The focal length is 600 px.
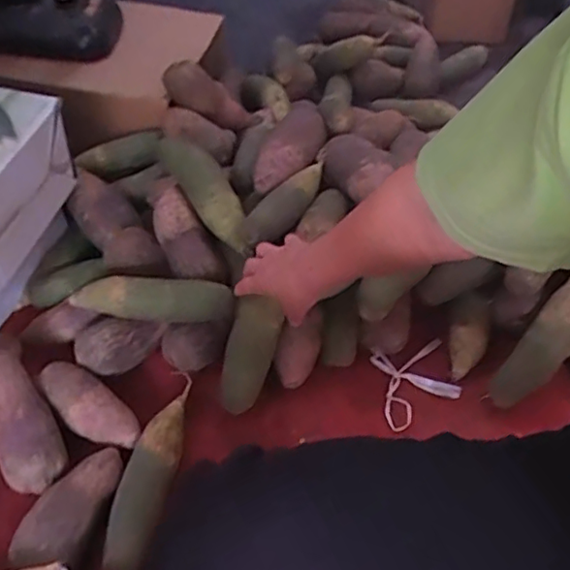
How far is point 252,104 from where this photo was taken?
4.119 feet

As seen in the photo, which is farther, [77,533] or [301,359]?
[301,359]

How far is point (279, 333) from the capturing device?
75.6cm

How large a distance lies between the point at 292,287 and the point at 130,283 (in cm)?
25.9

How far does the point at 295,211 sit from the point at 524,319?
0.343 m

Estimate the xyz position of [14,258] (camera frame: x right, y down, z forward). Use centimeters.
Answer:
(-34.5, -3.4, 76.3)

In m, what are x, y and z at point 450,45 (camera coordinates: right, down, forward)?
(0.387, -0.561, 1.402)

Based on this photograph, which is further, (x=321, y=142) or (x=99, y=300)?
(x=321, y=142)

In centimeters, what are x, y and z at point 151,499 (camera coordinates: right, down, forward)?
(-14.6, 23.4, 65.4)

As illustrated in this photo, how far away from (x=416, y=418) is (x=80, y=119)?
0.677m

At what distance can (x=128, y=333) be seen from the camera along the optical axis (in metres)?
0.780

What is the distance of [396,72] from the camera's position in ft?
4.397

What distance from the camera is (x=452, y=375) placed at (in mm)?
813

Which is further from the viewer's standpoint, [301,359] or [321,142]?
[321,142]

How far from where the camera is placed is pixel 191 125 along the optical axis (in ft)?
3.044

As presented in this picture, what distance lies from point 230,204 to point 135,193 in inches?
8.97

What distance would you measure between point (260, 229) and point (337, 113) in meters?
0.272

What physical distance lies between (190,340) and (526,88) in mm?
550

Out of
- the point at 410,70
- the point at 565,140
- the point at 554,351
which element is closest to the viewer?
the point at 565,140

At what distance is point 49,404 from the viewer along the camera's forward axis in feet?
2.384

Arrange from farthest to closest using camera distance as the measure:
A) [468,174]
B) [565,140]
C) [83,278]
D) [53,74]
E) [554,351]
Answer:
1. [53,74]
2. [83,278]
3. [554,351]
4. [468,174]
5. [565,140]

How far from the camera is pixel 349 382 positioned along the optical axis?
81.4 centimetres

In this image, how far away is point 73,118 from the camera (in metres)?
0.926
